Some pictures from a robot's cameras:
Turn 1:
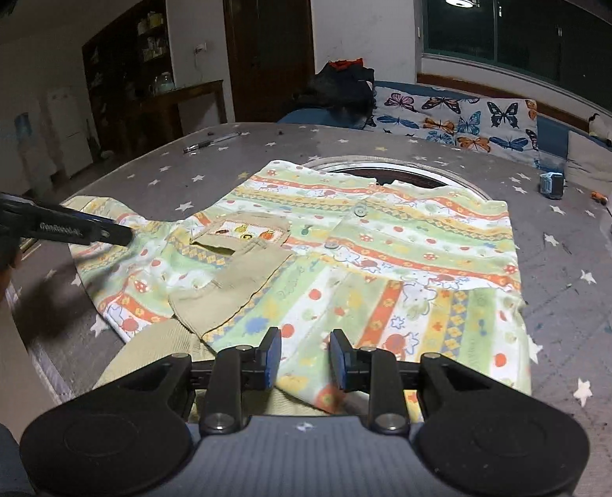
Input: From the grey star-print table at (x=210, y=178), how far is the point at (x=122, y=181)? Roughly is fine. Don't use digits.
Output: Twenty-two centimetres.
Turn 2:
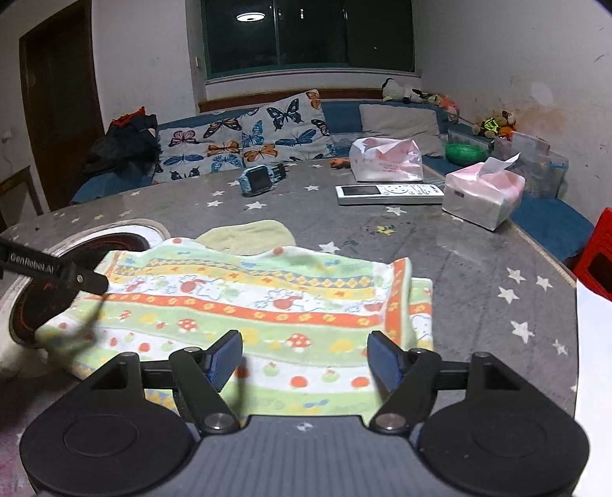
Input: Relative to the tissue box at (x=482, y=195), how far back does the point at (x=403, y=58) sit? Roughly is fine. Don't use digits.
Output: Two hundred sixteen centimetres.
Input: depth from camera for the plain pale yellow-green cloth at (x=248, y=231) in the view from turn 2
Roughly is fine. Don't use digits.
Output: Thirty-two centimetres.
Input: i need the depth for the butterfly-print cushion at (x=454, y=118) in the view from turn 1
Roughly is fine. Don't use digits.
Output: One hundred fifty-eight centimetres.
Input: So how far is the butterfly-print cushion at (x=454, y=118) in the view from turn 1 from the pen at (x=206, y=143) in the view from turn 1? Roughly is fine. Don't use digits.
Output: One hundred sixty-five centimetres.
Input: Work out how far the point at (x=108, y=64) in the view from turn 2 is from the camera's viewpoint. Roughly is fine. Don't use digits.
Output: One hundred fifty-three centimetres.
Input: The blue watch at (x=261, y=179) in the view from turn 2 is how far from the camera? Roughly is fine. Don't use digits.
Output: Forty-six centimetres.
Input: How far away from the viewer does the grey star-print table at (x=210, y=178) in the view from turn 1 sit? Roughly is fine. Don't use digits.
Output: Forty-three centimetres.
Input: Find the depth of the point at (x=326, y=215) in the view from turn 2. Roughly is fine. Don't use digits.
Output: Thirty-eight centimetres.
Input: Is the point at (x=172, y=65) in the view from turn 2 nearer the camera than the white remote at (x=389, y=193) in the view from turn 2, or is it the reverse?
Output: The white remote at (x=389, y=193) in the view from turn 2.
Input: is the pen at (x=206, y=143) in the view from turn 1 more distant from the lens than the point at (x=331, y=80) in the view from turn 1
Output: No.
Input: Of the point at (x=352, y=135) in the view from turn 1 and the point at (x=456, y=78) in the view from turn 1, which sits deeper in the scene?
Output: The point at (x=456, y=78) in the view from turn 1.
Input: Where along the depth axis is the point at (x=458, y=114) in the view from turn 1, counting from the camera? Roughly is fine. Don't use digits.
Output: One hundred fifty-six centimetres.
